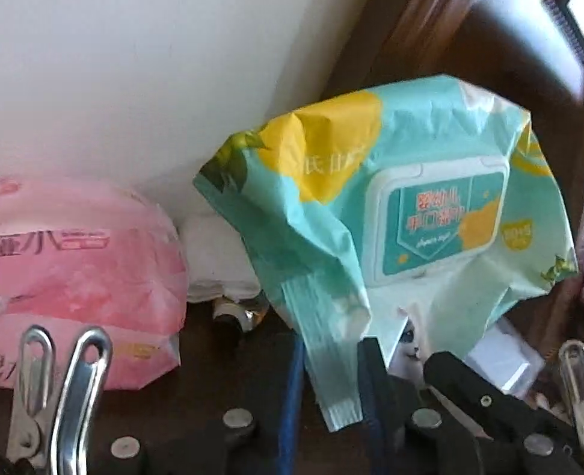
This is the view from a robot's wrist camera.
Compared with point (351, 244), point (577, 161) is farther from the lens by 12 cm.
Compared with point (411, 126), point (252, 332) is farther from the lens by 11 cm.
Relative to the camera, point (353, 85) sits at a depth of 22 cm.
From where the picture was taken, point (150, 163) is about 23 cm away.
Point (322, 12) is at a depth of 21 cm.
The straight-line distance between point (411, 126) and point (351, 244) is 5 cm.
